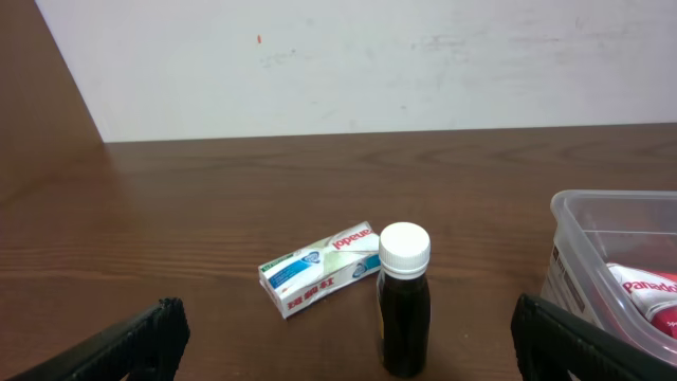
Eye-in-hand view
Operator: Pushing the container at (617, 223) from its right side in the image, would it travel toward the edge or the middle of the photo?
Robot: the middle
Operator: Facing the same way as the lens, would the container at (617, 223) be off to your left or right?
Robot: right
